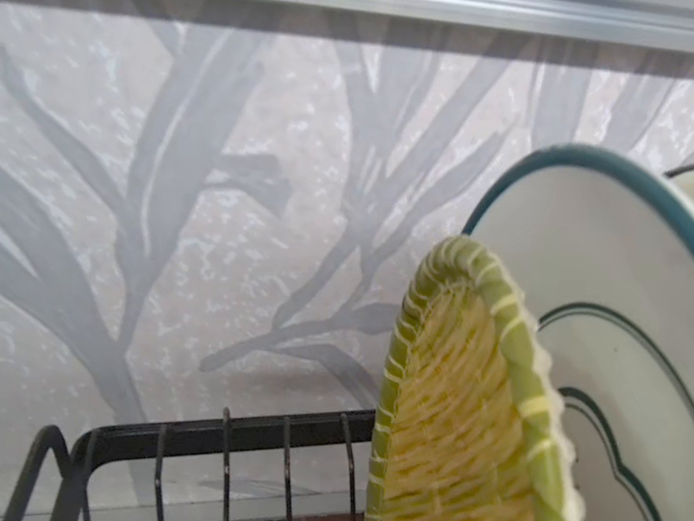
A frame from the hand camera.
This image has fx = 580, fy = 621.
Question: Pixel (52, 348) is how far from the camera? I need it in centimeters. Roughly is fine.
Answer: 44 cm

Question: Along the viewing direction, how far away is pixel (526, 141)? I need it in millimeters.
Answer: 383 mm

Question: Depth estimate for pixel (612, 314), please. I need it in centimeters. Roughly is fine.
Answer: 12 cm

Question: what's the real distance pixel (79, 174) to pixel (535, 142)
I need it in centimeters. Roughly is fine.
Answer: 28 cm

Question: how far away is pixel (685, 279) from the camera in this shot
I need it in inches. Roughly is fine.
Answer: 3 in

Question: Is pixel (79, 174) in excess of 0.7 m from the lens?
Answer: no

